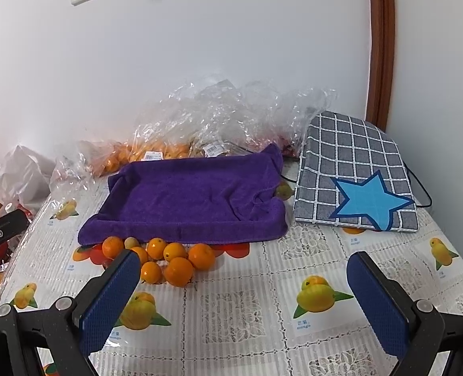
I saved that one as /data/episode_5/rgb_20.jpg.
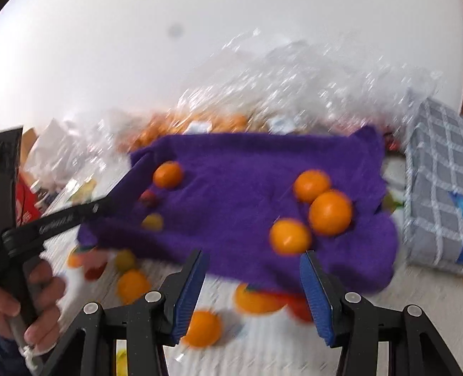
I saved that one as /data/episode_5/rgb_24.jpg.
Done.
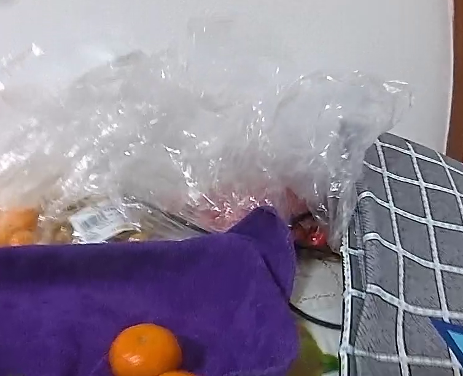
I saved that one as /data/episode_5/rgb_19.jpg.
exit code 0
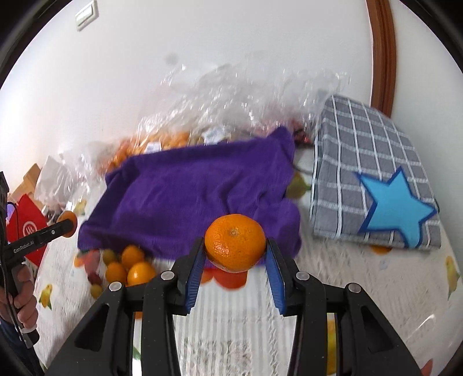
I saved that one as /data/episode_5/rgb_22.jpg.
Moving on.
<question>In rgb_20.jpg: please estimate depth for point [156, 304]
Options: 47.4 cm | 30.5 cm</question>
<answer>30.5 cm</answer>
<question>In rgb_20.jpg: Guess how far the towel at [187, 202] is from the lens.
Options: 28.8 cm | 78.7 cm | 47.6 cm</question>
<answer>47.6 cm</answer>
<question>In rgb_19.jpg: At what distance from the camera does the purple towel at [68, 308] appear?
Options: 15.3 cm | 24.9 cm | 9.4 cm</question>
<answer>24.9 cm</answer>
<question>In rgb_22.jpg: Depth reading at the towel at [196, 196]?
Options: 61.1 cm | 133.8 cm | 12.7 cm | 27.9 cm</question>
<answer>27.9 cm</answer>
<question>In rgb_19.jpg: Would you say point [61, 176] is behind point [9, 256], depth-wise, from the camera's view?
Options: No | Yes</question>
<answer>Yes</answer>
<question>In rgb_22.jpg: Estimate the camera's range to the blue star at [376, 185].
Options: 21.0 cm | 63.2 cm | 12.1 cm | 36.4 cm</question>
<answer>21.0 cm</answer>
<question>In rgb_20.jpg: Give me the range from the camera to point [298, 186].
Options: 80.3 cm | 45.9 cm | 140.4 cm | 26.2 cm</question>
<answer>45.9 cm</answer>
